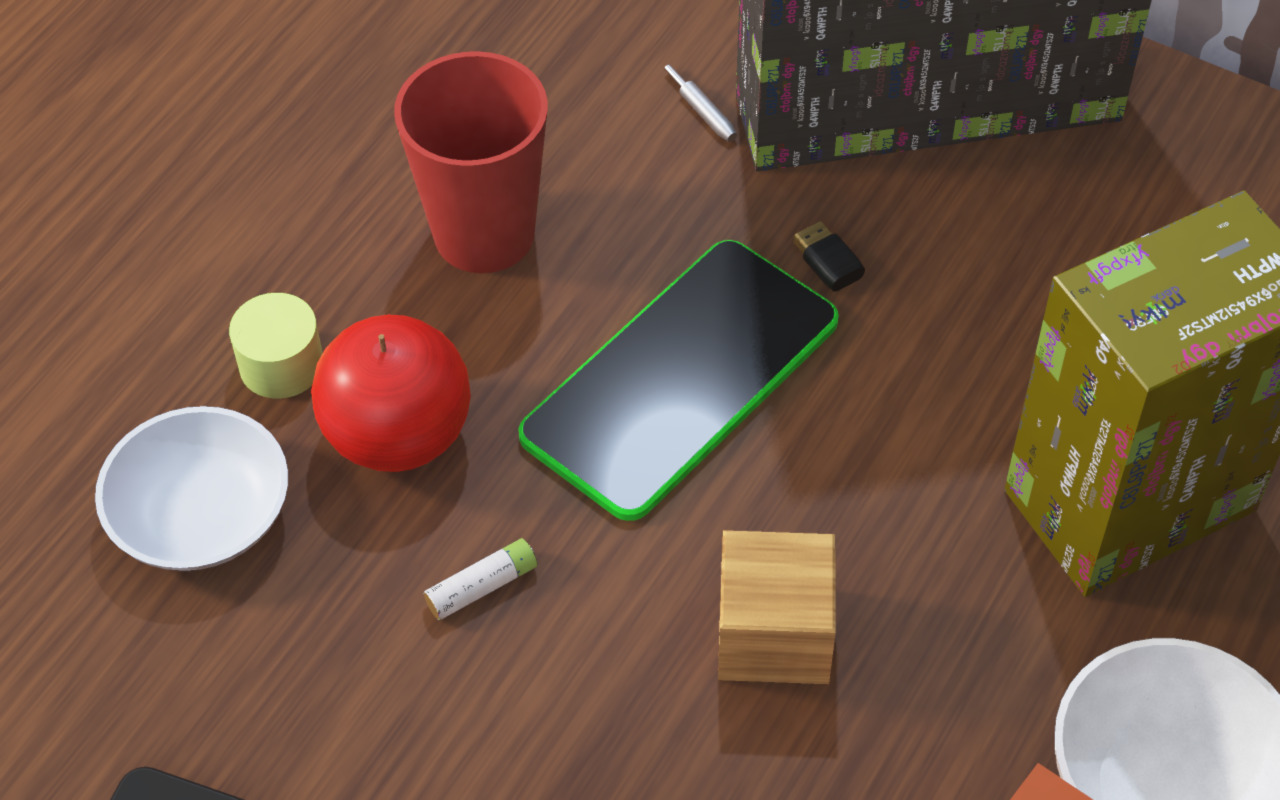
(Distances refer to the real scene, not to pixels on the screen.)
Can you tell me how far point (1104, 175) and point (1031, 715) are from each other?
0.308 meters

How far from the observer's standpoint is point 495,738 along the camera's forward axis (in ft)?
3.079

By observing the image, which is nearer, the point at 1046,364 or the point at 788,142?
the point at 1046,364

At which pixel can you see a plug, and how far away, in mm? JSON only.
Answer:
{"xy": [703, 106], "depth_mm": 1132}

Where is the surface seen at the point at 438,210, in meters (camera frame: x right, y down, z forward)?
(-0.095, -0.089, 1.043)

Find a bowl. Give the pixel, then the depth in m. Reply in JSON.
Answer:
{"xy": [192, 488], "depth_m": 1.007}

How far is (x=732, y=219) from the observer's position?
1.100m

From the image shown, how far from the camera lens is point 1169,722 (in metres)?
0.933

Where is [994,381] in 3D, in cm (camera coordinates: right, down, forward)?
(16.6, -0.9, 104.2)

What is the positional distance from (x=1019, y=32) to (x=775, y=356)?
7.77 inches

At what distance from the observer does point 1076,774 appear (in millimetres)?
909

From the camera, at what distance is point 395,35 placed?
117.4 centimetres

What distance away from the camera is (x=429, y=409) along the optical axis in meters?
0.973

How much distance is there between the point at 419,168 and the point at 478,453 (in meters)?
0.134

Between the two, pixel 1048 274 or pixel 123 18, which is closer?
pixel 1048 274

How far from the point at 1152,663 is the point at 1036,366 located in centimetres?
13.3

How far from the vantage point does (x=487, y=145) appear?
3.545 ft

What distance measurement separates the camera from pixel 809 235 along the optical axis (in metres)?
1.081

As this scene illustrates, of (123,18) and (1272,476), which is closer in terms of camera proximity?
(1272,476)
